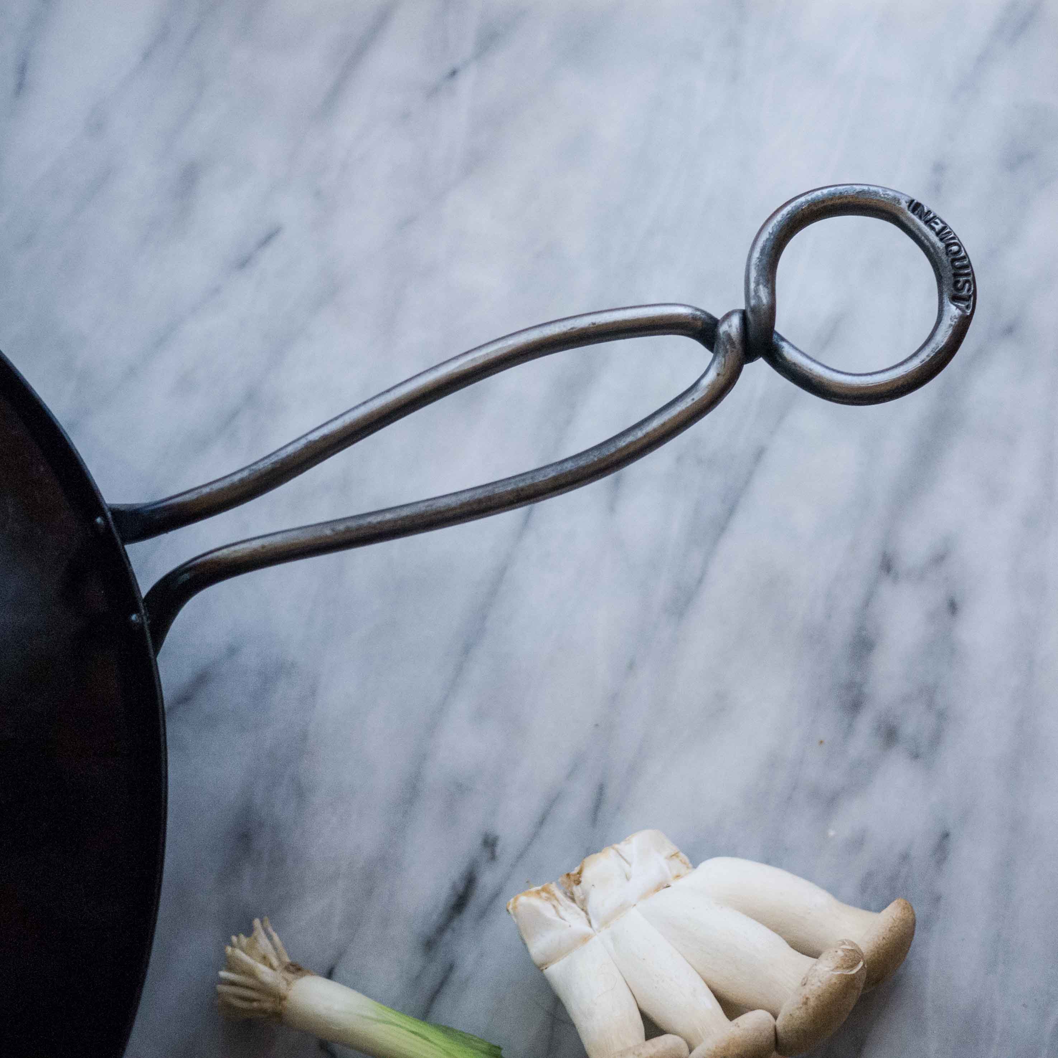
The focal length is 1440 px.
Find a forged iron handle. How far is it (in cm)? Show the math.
Pixel: (599, 457)
Opposite edges: (123, 539), (961, 254)
Size in pixels = sqrt((961 - 123)^2 + (539 - 254)^2) = 885 px
Actual size ≈ 21.8 cm
Distance = focal length * actual size / size in pixels = 1440 * 21.8 / 885 = 35.5 cm
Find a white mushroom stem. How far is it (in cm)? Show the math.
Pixel: (807, 913)
Opposite edges: (693, 871), (907, 949)
Size in pixels = sqrt((907 - 693)^2 + (949 - 871)^2) = 228 px
Actual size ≈ 6.6 cm
Distance = focal length * actual size / size in pixels = 1440 * 6.6 / 228 = 41.7 cm
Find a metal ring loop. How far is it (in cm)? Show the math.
Pixel: (928, 243)
Opposite edges: (746, 294), (974, 292)
Size in pixels = sqrt((974 - 746)^2 + (294 - 292)^2) = 228 px
Actual size ≈ 5.6 cm
Distance = focal length * actual size / size in pixels = 1440 * 5.6 / 228 = 35.4 cm
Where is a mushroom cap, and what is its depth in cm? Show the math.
Pixel: (888, 941)
Opposite edges: (864, 990), (906, 900)
Size in pixels = sqrt((906 - 864)^2 + (990 - 900)^2) = 99 px
Actual size ≈ 2.9 cm
Distance = focal length * actual size / size in pixels = 1440 * 2.9 / 99 = 42.2 cm
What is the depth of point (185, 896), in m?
0.43
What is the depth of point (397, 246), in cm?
47.1
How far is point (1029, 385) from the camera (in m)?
0.48
